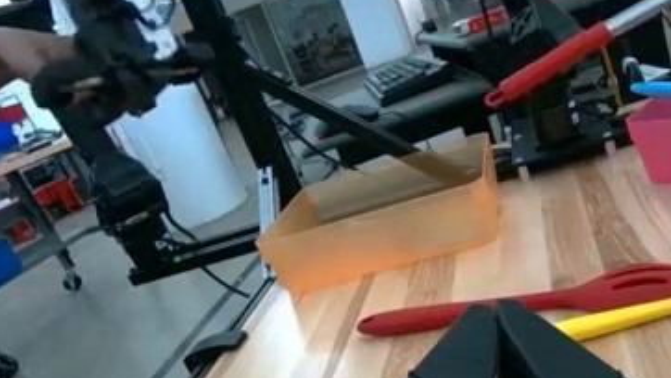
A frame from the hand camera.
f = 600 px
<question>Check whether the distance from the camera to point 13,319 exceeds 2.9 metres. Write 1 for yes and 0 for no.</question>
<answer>1</answer>
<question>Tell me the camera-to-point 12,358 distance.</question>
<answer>approx. 3.62 metres</answer>
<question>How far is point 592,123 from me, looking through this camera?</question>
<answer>approx. 0.73 metres</answer>
